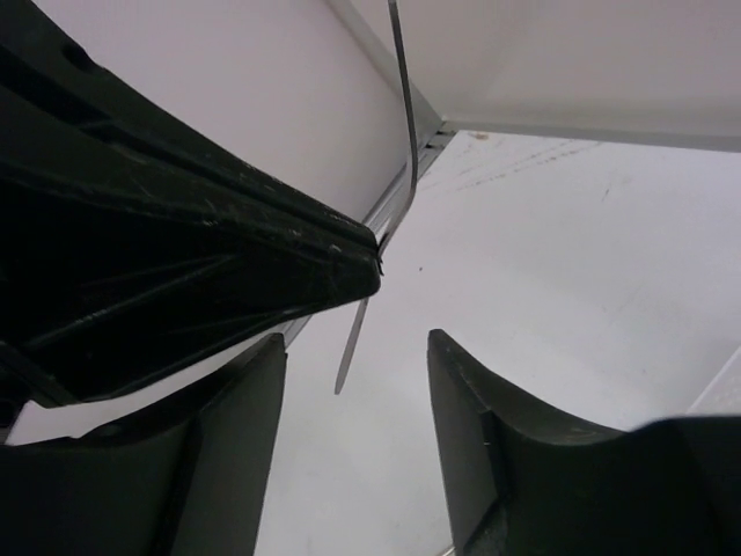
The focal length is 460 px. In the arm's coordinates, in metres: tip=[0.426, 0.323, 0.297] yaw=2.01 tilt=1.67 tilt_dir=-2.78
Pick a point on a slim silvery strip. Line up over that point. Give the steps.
Slim silvery strip: pixel (351, 349)
Going straight down, the gripper lands at: (356, 340)
Error right in the image ≈ -0.207 m
Error up in the image ≈ 0.252 m
Image right, in the arm's axes = (cos(yaw), sin(yaw)) = (cos(2.01), sin(2.01)) = (-0.425, 0.905)
Image up, in the arm's axes = (-sin(yaw), cos(yaw)) = (-0.905, -0.425)
Move = error right × image right + error up × image up = -0.207 × (-0.425, 0.905) + 0.252 × (-0.905, -0.425) = (-0.140, -0.294) m
New position = tip + move = (0.426, 0.323) + (-0.140, -0.294) = (0.286, 0.029) m
Length of the move = √((-0.140)² + (-0.294)²) = 0.326 m
Lined up to begin with (within 0.02 m)? 0.326 ≥ 0.02, so no
